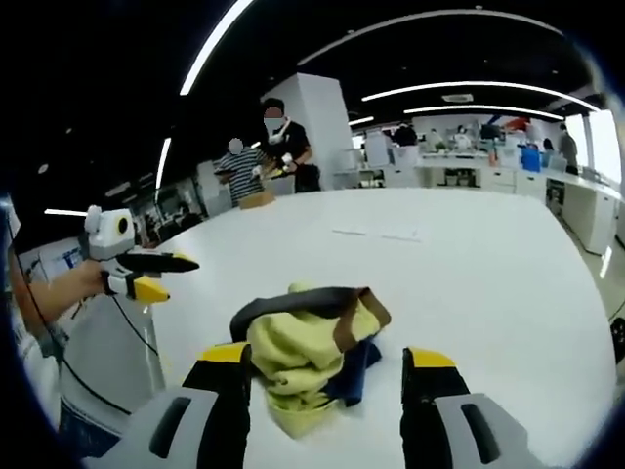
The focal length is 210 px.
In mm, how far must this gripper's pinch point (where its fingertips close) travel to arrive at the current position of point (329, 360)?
72

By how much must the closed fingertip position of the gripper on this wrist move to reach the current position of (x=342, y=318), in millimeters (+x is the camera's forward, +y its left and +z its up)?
(104, -12, -24)

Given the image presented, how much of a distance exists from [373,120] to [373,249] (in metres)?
6.068

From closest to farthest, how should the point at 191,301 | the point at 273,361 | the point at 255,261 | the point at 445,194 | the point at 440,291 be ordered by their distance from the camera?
the point at 273,361
the point at 440,291
the point at 191,301
the point at 255,261
the point at 445,194

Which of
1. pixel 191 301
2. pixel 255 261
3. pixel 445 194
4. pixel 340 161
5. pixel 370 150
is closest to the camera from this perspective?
pixel 191 301

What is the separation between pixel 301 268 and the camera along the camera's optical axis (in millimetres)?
467

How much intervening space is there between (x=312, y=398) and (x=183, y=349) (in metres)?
0.274

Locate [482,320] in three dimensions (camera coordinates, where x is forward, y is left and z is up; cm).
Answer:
(20.5, -21.7, -9.5)

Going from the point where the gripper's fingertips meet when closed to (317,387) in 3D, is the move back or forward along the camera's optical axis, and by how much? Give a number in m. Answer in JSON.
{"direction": "forward", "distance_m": 0.044}

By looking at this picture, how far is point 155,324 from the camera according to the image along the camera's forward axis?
1.198 ft

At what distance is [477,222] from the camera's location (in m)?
0.456

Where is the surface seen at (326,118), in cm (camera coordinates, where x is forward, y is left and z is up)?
(285.7, -7.3, 212.2)

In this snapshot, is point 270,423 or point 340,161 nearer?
point 270,423

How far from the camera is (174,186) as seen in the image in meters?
4.234

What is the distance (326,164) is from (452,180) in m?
2.937

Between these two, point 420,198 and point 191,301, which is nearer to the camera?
point 191,301

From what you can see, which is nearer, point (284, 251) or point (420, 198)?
point (284, 251)

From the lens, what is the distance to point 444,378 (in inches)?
2.48

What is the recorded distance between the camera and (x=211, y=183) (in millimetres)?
4927

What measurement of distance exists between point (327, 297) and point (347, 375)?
10.1 centimetres

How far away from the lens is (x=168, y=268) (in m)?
0.225

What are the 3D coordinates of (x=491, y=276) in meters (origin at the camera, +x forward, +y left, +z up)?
(0.269, -0.294, -0.045)

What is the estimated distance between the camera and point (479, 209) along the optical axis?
52.3cm

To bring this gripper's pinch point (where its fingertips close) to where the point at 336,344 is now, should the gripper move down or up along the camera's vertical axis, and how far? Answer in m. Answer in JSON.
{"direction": "down", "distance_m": 0.034}

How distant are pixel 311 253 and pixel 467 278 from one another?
1.203 feet

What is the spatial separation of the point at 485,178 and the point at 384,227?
1906mm

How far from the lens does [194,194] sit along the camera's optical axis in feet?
15.234
